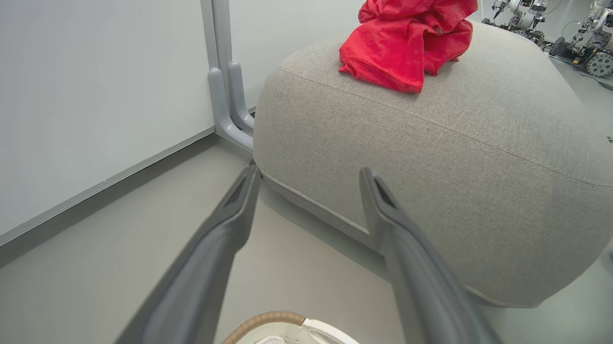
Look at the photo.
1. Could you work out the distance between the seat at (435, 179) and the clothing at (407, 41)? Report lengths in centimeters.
19.9cm
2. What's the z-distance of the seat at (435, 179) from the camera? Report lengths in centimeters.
32.6cm
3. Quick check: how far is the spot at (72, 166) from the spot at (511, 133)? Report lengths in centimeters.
69.2cm
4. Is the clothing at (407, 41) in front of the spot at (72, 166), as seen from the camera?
yes
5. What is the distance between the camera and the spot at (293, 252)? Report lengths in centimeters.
51.8cm
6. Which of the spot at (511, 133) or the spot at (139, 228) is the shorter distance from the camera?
the spot at (511, 133)
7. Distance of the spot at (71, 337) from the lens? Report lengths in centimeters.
35.9cm
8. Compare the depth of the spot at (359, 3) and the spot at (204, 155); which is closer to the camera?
the spot at (204, 155)
